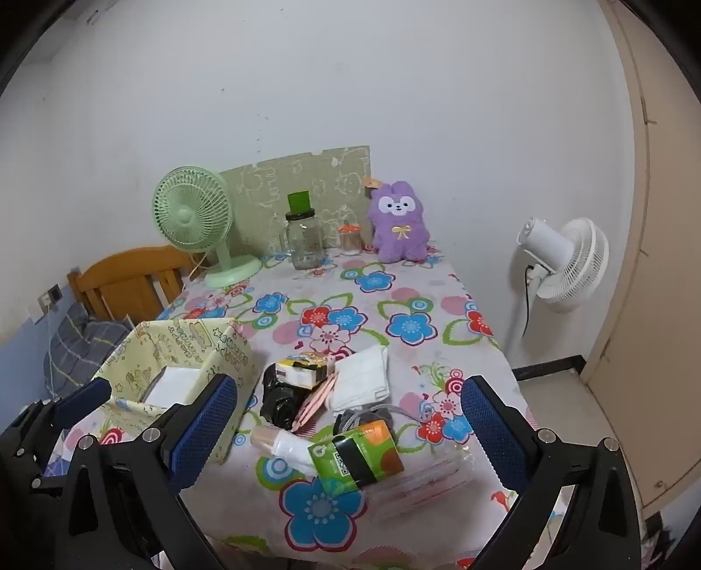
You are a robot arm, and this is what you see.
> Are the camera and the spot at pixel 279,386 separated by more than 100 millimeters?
Yes.
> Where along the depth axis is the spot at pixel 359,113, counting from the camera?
~582 millimeters.
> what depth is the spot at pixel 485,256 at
~766 millimeters.
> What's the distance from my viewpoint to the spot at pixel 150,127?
~563 millimeters.
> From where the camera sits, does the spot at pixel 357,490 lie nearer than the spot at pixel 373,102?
Yes.
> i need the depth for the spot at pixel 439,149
~618 millimeters.
